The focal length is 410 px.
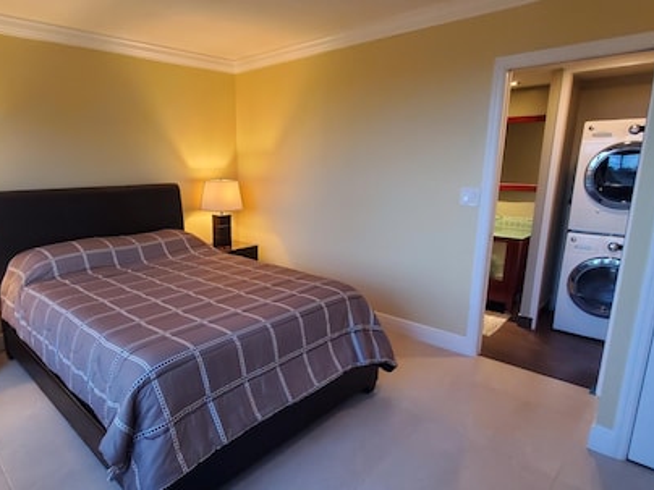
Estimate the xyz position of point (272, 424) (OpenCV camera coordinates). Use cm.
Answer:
(-26, 82, 187)

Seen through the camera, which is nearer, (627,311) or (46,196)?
(627,311)

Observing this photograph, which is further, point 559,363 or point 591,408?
point 559,363

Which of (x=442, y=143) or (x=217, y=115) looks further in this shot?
(x=217, y=115)

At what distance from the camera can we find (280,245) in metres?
4.09

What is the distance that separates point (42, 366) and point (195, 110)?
8.49 ft

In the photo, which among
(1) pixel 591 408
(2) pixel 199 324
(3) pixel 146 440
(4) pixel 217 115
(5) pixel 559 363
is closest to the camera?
(3) pixel 146 440

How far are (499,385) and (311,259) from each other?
71.2 inches

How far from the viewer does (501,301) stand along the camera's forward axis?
4.11m

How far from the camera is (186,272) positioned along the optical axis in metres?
2.71

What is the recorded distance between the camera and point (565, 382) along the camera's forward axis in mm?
2884

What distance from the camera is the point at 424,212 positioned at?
3.18 metres

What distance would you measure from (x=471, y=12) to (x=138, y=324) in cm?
273

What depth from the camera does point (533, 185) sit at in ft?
14.2

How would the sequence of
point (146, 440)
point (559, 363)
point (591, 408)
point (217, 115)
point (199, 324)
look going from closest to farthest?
point (146, 440) → point (199, 324) → point (591, 408) → point (559, 363) → point (217, 115)

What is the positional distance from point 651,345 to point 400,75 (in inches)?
85.0

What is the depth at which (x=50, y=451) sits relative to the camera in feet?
5.90

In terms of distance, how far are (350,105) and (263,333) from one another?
220 cm

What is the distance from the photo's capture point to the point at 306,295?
7.40 feet

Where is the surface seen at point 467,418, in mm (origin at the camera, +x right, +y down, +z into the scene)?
(736, 943, 2392)

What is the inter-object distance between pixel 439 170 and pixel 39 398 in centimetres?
297

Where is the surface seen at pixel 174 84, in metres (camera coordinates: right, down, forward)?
(-1.39, -1.45, 3.53)

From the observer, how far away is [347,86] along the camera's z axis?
3.35 m
